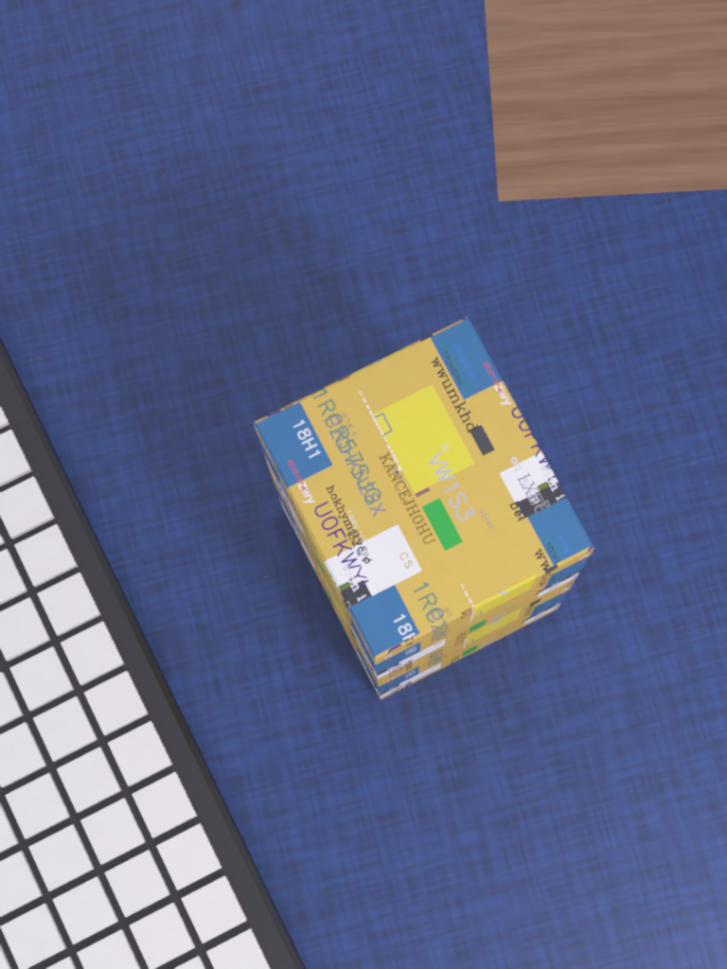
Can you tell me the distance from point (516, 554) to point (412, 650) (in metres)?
0.045

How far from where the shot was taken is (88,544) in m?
0.591

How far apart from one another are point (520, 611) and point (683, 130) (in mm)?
207

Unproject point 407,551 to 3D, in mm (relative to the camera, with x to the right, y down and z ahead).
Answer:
(12, 19, 479)

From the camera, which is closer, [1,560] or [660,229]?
[1,560]

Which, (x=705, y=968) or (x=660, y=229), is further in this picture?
(x=660, y=229)

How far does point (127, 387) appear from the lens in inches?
24.31

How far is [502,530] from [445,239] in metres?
0.180

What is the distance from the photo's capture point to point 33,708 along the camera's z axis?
576 mm

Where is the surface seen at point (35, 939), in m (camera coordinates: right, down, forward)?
(-0.108, 0.149, 0.560)

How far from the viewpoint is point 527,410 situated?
2.009 ft

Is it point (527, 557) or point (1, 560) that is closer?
point (527, 557)

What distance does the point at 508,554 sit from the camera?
1.568 feet

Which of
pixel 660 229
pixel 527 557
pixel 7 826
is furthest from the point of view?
pixel 660 229

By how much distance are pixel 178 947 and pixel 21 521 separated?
0.154m

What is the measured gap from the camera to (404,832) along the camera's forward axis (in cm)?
58.1

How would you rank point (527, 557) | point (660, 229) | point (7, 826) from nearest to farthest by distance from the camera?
1. point (527, 557)
2. point (7, 826)
3. point (660, 229)

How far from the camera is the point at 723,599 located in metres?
0.596

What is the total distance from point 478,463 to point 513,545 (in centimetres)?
2.6

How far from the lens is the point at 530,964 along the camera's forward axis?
0.571m

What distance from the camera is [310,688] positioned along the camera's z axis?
593mm

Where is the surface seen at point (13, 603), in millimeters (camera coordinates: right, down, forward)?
(-120, 41, 587)

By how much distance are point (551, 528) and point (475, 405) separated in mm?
41
